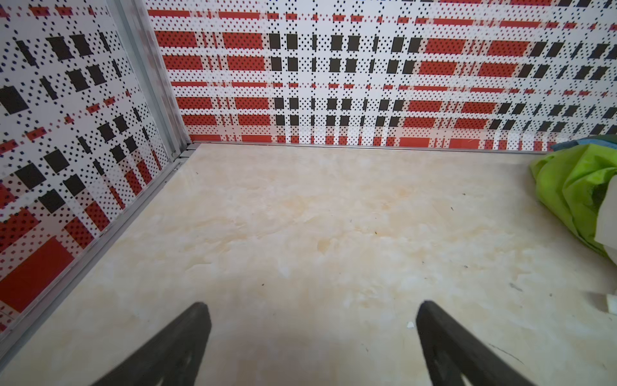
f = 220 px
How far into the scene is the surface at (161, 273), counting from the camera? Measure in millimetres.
225 mm
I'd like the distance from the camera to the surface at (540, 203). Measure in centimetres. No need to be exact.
32 cm
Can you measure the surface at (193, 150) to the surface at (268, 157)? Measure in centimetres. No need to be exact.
17 cm
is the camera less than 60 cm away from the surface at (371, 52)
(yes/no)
yes
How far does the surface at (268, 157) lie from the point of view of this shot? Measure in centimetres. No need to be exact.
41 cm
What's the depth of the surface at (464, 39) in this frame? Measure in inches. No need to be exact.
15 in
